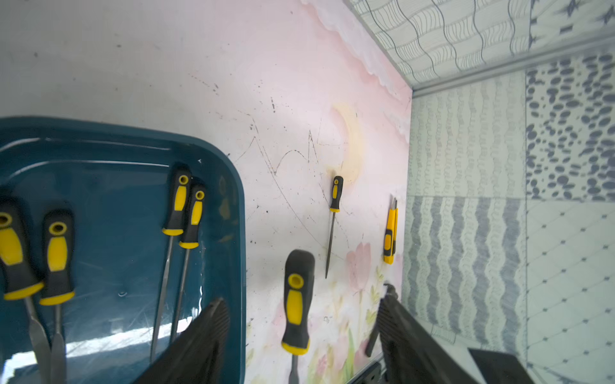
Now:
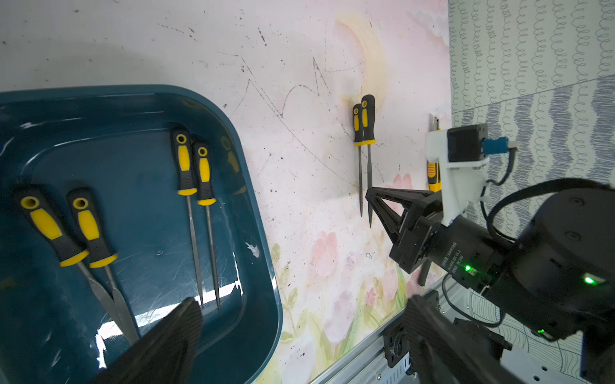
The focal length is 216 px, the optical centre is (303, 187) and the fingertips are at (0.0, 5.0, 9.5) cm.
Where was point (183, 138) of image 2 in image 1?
[185, 179]
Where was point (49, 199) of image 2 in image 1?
[23, 219]
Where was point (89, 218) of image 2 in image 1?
[61, 246]
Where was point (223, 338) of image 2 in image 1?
out of view
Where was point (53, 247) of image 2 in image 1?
[4, 275]
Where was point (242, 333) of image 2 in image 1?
out of view
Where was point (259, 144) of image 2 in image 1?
[250, 195]
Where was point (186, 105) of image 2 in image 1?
[197, 150]
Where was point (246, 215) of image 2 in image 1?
[224, 263]
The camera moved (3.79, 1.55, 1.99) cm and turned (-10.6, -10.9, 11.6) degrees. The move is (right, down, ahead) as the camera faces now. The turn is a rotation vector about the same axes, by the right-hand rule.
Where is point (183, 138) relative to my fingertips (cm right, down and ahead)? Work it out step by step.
Match in image 1: (185, 179)
Lens distortion: small
Without the rotation = (185, 179) rotated by (10.6, 10.9, -11.6) degrees = (229, 159)
Parallax in x = 229 - 183 = 46 px
Pixels from centre = 229 - 303 = -74 px
Depth = (focal length × move right - pixels from centre × move ahead) / parallax = (216 × 3.79 - (-74) × 1.99) / 46 = (818.64 - (-147.26)) / 46 = 965.9 / 46 = 21.0 cm
Right of the camera ≈ -11.6 cm
Down from the camera ≈ -4.4 cm
Offset = (right, down, depth) - fingertips = (-11.6, -4.4, 21.0) - (0.0, 5.0, 9.5) = (-11.6, -9.4, 11.5) cm
Between the fingers? no
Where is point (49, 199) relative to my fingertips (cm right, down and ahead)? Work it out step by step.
Match in image 1: (23, 219)
Lens distortion: small
Without the rotation = (23, 219) rotated by (10.6, 10.9, -11.6) degrees = (123, 217)
Parallax in x = 123 - 49 = 74 px
Pixels from centre = 123 - 303 = -180 px
Depth = (focal length × move right - pixels from centre × move ahead) / parallax = (216 × 3.79 - (-180) × 1.99) / 74 = (818.64 - (-358.2)) / 74 = 1176.84 / 74 = 15.9 cm
Right of the camera = (x - centre x) × depth / focal length = (49 - 303) × 15.9 / 216 = -18.7 cm
Down from the camera = (y - centre y) × depth / focal length = (199 - 187) × 15.9 / 216 = 0.9 cm
Offset = (right, down, depth) - fingertips = (-18.7, 0.9, 15.9) - (0.0, 5.0, 9.5) = (-18.7, -4.1, 6.4) cm
Between the fingers? no
